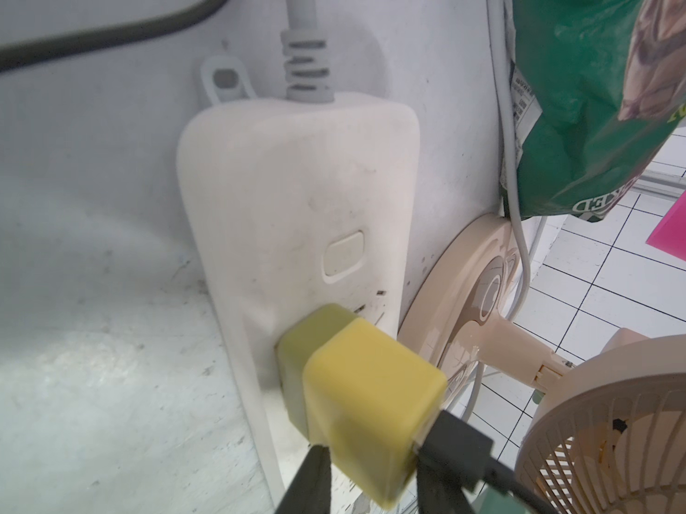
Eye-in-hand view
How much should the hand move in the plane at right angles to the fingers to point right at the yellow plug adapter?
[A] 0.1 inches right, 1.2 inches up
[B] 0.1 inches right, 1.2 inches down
[A] 0.1 inches right, 1.2 inches up
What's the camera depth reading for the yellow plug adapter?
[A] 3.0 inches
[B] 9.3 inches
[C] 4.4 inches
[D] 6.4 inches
[A] 3.0 inches
